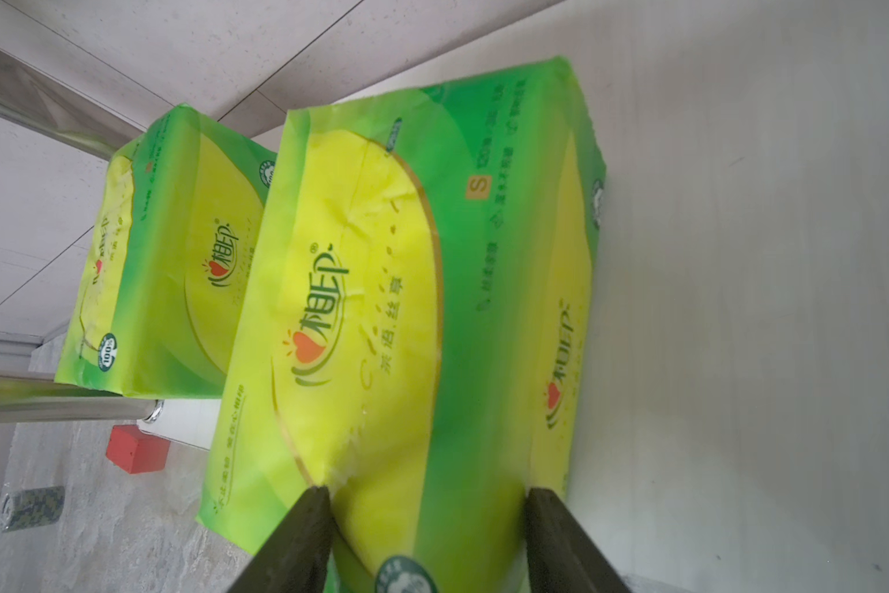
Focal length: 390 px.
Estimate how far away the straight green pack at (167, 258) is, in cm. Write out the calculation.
True span: about 13.2 cm
Edges: (136, 395), (201, 114)
Apparent span = sqrt((201 - 136)^2 + (395 - 114)^2) = 288 px
Depth = focal length * true span / apparent span = 390 * 13.2 / 288 = 17.9 cm
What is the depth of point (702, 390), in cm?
11.1
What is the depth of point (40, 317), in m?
0.640
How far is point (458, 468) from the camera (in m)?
0.077
